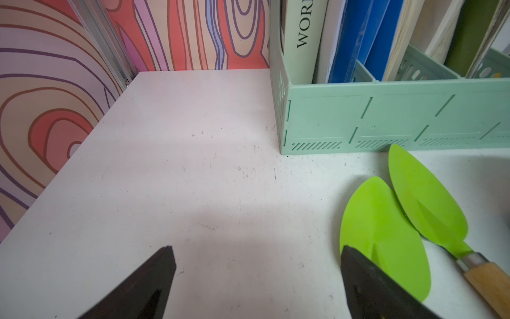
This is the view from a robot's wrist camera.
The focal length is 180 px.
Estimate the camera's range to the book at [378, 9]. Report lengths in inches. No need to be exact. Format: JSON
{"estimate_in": 6}
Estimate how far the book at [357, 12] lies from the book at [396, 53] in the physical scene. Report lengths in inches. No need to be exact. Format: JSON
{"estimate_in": 3}
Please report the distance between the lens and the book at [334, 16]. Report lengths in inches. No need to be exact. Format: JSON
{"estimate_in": 7}
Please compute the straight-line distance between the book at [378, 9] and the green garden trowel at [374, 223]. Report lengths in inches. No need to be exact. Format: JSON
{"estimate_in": 7}
